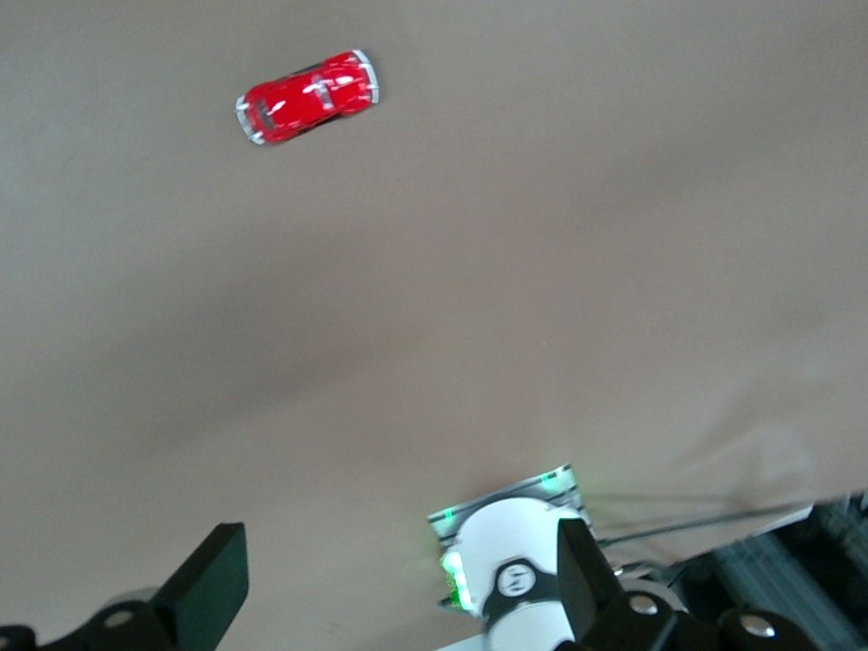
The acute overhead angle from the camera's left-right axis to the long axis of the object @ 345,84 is 20°.
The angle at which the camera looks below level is 64°.
